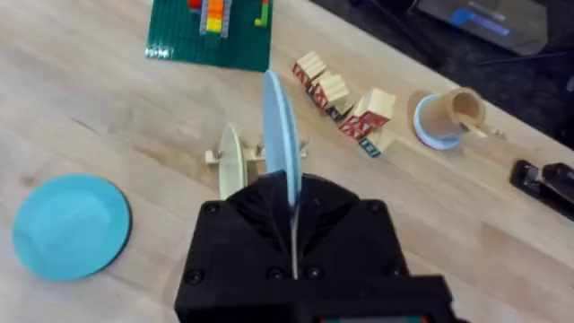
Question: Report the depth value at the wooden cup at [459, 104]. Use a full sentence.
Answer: Measured from the camera, the wooden cup at [459, 104] is 43.0 centimetres away.

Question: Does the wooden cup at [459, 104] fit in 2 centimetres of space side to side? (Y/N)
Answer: N

